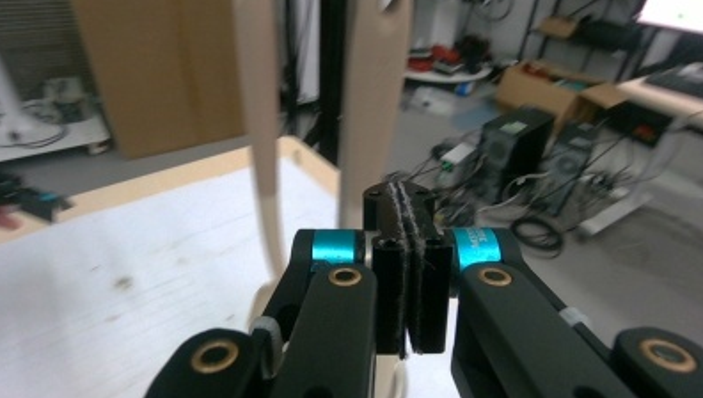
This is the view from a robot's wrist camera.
- Estimate the depth separation of the surface at (448, 22) relative to the surface at (652, 306). Give it in meters. A rough figure will do. Tell me briefly.
- About 1.5 m further away.
- If I'm looking through this camera, how far away is the surface at (54, 187)? Give it in meters. A rough figure will do. Tell me briefly.
- Roughly 1.7 m from the viewpoint.
- between the surface at (91, 100) and the surface at (696, 381) which is further from camera
Tell me briefly.
- The surface at (91, 100) is further away.
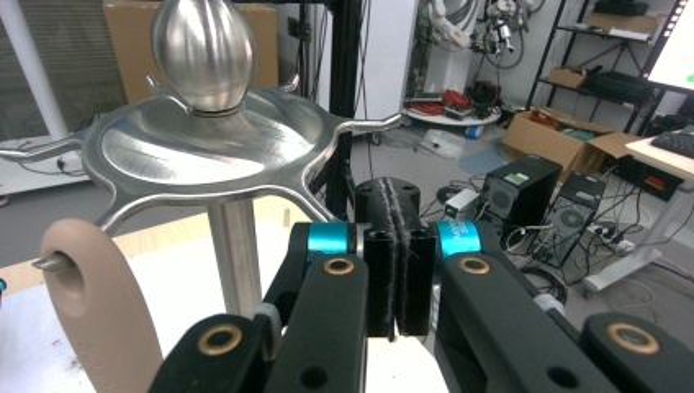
- Estimate the depth separation of the surface at (27, 118) relative to the surface at (673, 144). Give it in meters. A rough figure will do. Tell me briefly.
- About 1.0 m further away.
- If I'm looking through this camera, how far away is the surface at (488, 82)? Give it in meters. A rough figure will do. Tell me briefly.
- Roughly 3.0 m from the viewpoint.
- between the surface at (568, 103) and the surface at (22, 85) which is further from camera
Tell me briefly.
- The surface at (568, 103) is further away.
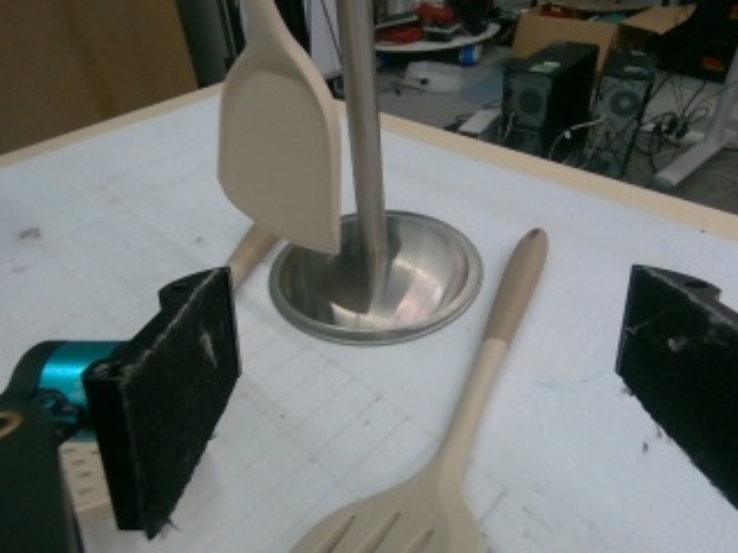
- Estimate the depth separation of the surface at (610, 153) relative to the surface at (319, 132). Give it in meters. A rough figure will do. Tell me briefly.
- About 1.4 m further away.
- If I'm looking through this camera, how far away is the surface at (533, 332)? Give it in meters. A rough figure will do. Tell me briefly.
- Roughly 0.3 m from the viewpoint.
- between the surface at (241, 305) and the surface at (725, 178) which is further from camera
Tell me briefly.
- The surface at (725, 178) is further away.
